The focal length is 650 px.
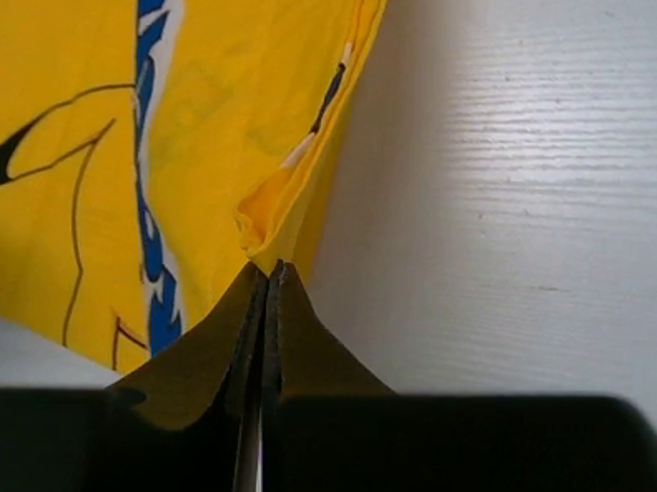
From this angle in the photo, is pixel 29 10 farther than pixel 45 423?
Yes

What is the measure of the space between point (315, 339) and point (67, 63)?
12.43 inches

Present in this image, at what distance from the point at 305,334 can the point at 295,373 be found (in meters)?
0.016

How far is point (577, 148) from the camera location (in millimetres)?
276

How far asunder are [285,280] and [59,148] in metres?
0.270

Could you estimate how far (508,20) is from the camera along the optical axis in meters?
0.287

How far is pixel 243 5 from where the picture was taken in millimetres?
298

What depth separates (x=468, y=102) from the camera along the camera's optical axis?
290mm

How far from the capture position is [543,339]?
0.909 feet

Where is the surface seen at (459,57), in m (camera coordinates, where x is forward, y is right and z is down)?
(0.292, 0.059, -0.085)

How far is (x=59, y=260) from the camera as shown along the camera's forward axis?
1.147 feet

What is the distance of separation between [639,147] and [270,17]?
0.549 feet

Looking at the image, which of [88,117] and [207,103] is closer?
[207,103]

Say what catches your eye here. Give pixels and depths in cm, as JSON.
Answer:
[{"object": "mat", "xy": [133, 49], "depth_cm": 34.2}]

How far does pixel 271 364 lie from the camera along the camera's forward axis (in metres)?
0.092

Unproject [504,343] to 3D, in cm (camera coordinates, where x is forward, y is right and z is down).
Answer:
(28.2, 7.4, 4.1)

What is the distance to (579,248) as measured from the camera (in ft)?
0.901

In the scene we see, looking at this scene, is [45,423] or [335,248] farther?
[335,248]
